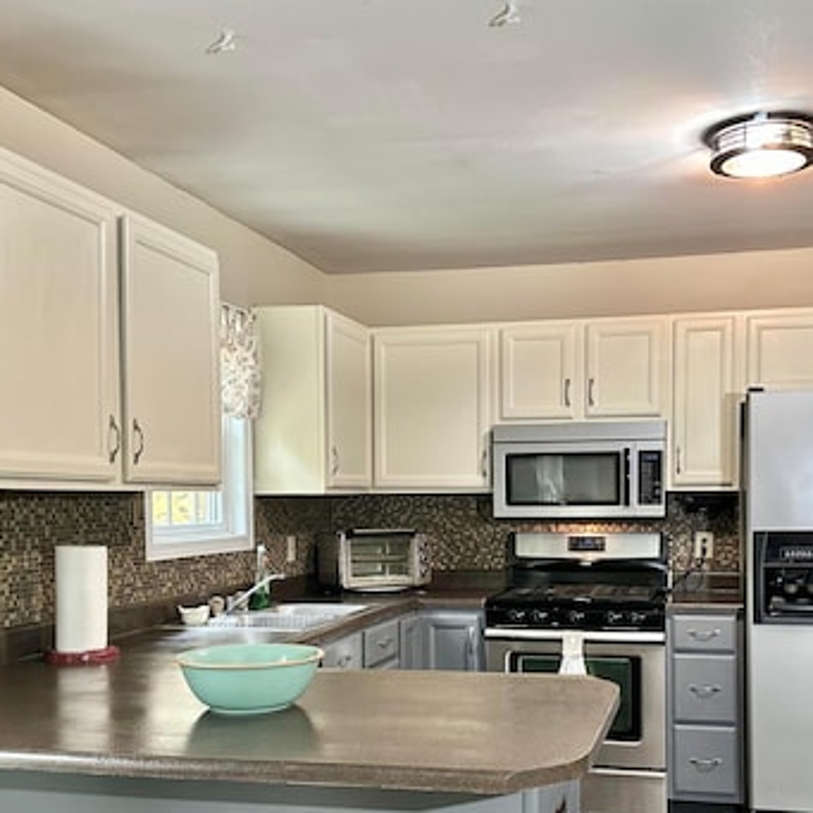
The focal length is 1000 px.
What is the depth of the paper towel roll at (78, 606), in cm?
272.1
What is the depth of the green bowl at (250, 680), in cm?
200.4
